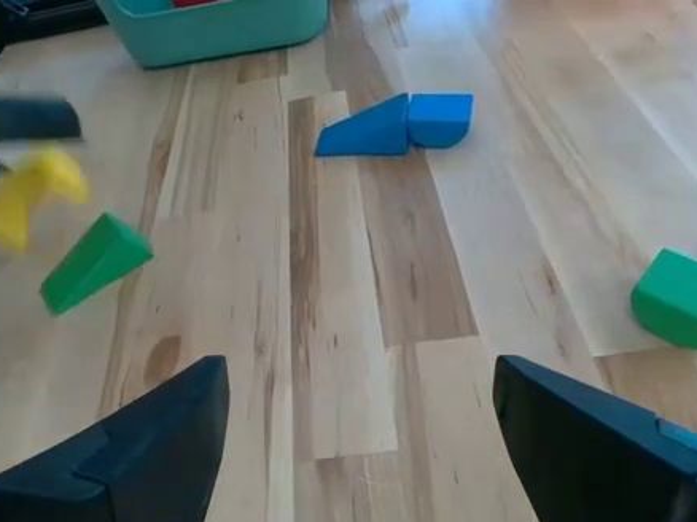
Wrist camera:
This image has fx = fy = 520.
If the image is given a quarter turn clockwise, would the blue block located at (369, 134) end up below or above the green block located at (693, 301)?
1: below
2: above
2
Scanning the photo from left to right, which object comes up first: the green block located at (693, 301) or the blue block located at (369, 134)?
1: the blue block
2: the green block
1
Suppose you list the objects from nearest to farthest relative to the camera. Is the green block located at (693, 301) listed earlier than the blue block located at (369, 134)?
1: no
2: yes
2
